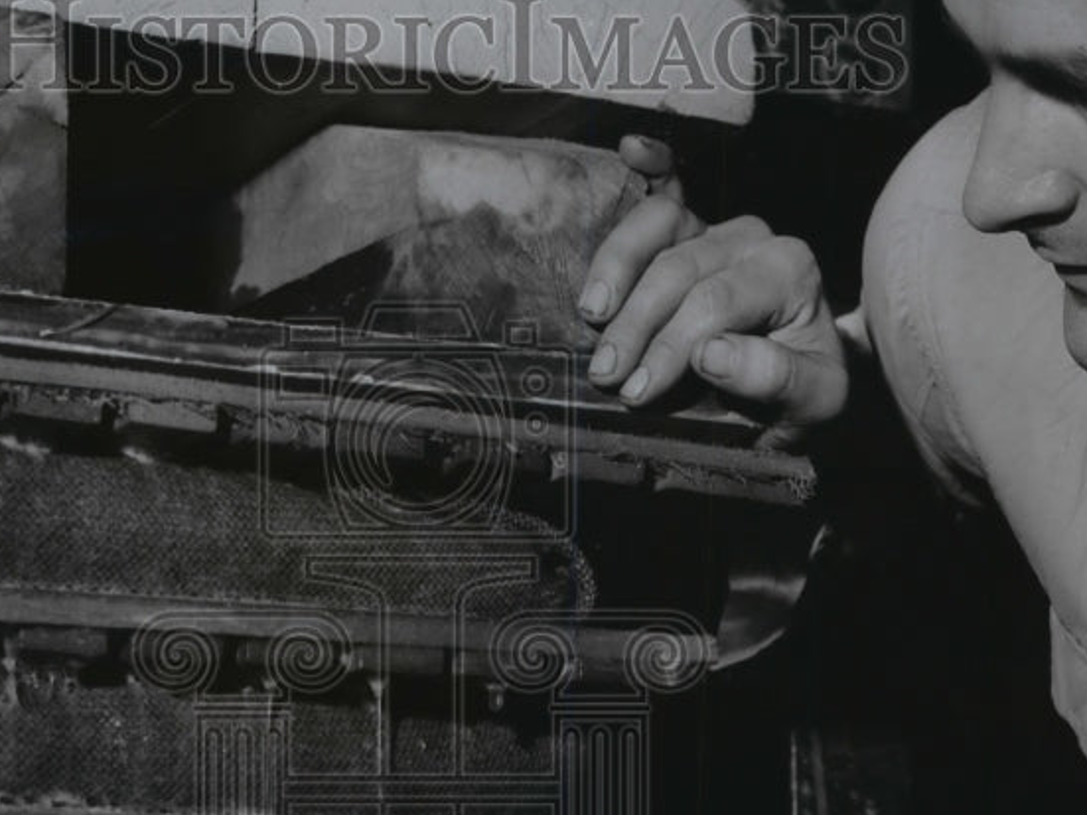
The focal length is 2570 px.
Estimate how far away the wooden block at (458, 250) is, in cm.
108.5
